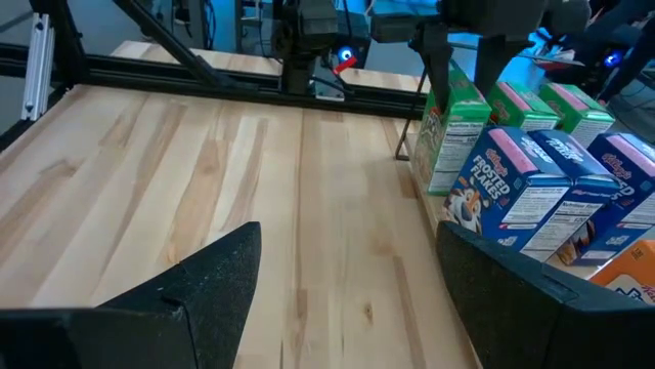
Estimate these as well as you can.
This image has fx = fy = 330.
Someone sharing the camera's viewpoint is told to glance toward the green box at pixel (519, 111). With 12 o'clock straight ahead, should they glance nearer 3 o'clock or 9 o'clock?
3 o'clock
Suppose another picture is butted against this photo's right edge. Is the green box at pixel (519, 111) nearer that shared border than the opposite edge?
Yes
